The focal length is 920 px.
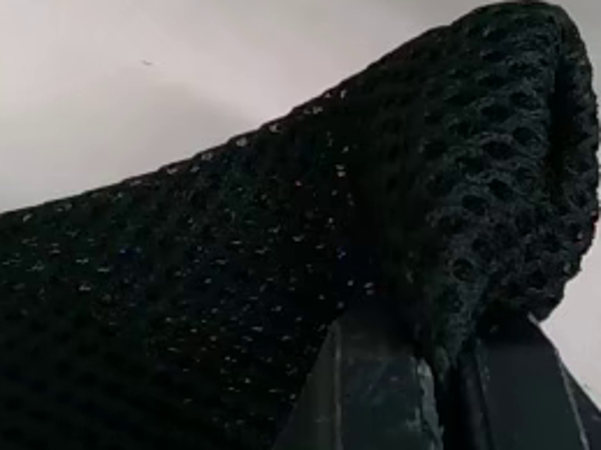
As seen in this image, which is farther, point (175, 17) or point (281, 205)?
point (175, 17)

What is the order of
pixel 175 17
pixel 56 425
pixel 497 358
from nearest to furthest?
pixel 497 358
pixel 56 425
pixel 175 17

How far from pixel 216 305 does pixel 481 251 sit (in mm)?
44

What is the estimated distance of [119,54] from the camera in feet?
0.570

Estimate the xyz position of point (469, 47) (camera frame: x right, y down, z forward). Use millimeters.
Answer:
(18, -18, 95)

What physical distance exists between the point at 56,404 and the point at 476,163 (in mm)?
61

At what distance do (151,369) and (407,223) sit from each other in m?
0.045

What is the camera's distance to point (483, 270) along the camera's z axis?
0.079 meters

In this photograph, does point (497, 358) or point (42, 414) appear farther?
point (42, 414)

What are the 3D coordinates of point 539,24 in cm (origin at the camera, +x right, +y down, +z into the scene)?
(2.5, -2.1, 9.6)

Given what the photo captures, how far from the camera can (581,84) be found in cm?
9.5

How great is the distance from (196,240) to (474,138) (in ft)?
0.153

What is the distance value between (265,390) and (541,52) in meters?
0.049

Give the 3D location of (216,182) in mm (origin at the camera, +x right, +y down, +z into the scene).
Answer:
(-11, -6, 124)

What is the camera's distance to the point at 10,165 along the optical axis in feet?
0.504

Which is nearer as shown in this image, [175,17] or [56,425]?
[56,425]

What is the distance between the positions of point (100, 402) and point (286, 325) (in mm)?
25

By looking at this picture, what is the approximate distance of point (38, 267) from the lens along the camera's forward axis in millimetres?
125

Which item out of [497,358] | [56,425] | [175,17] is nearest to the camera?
[497,358]

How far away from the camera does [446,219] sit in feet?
0.261

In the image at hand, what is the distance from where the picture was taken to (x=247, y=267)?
0.115 meters

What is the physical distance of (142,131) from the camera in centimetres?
16.2

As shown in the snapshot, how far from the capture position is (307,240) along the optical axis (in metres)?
0.112
